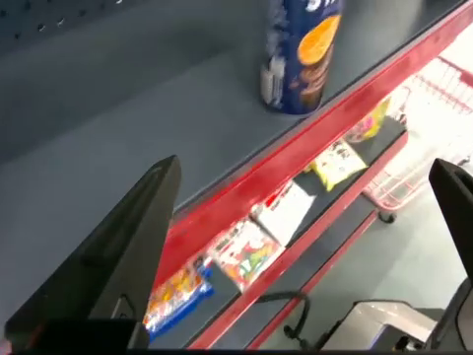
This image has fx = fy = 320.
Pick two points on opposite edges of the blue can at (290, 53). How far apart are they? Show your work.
Real span ~ 5.9 cm
Edge pixels: (266, 51), (330, 58)
Span in the image = sqrt((330 - 266)**2 + (58 - 51)**2) = 64 px
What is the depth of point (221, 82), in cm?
35.7
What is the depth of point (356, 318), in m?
0.934
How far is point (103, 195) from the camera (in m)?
0.269
